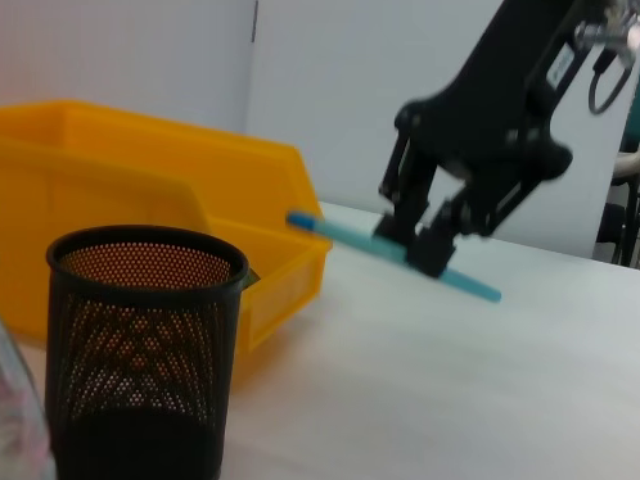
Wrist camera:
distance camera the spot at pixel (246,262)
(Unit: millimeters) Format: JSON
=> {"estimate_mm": 344}
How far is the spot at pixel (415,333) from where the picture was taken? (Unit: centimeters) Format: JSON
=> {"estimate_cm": 55.4}
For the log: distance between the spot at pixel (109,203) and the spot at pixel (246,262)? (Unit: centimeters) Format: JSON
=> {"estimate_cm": 11.6}
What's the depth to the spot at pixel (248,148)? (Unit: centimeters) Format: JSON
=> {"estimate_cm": 52.8}
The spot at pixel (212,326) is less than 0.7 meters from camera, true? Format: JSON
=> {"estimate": true}
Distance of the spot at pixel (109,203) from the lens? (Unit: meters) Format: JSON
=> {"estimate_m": 0.423}
